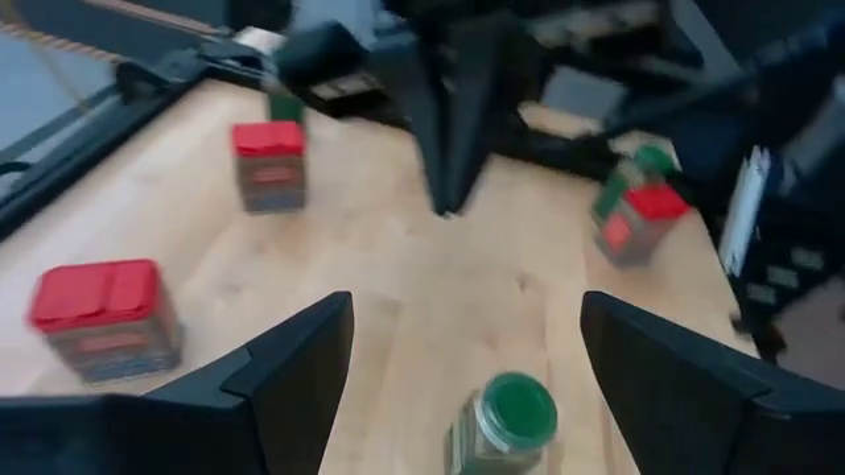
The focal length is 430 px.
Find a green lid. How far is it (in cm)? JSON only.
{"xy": [518, 403], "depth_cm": 24.0}
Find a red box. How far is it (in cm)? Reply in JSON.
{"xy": [101, 312], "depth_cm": 25.6}
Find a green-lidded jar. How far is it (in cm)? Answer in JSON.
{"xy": [641, 170], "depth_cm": 47.3}
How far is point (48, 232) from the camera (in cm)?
37.7
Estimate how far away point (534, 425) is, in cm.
23.3
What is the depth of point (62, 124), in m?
1.692
